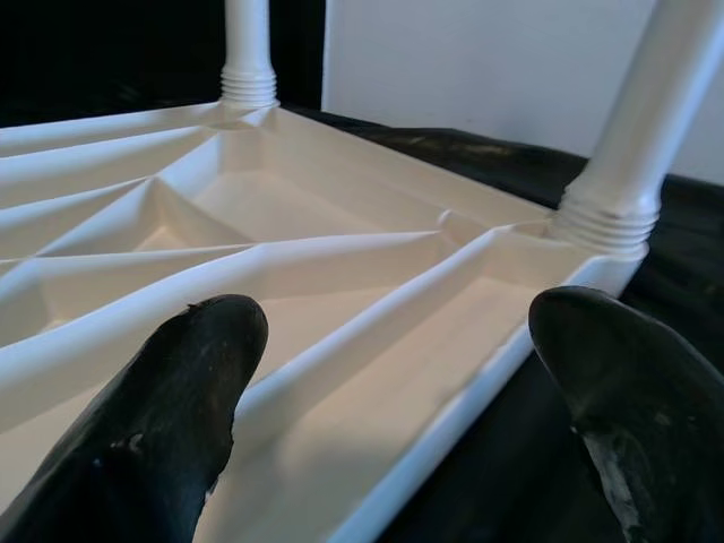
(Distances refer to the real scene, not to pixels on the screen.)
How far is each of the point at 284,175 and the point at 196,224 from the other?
11.7 cm

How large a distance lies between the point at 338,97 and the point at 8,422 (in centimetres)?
50.3

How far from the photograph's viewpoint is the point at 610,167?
253 millimetres

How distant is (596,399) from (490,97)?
483mm

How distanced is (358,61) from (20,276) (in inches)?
17.60

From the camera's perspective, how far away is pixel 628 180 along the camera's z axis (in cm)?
24.9

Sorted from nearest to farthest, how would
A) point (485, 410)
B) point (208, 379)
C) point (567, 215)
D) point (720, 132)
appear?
1. point (208, 379)
2. point (485, 410)
3. point (567, 215)
4. point (720, 132)

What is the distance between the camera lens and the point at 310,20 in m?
0.55

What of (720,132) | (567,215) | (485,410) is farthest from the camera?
(720,132)

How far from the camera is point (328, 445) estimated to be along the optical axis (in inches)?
6.20

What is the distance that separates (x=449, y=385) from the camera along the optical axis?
0.19m

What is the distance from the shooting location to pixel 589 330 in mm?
82

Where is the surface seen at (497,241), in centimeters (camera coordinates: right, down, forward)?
(8.0, -1.4, 27.2)

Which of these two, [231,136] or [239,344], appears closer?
[239,344]

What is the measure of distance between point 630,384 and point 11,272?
0.733ft

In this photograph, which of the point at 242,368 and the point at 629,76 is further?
the point at 629,76

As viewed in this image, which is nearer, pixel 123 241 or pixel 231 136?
pixel 123 241

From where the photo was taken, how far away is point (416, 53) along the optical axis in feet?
1.67

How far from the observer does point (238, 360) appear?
0.289ft

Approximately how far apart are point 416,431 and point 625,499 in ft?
0.33

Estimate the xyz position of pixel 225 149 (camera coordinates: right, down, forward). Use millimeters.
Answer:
(-109, -92, 362)

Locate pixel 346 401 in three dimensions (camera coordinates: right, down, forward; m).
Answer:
(-0.006, 0.053, 0.178)

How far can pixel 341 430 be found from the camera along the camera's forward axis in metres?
0.16
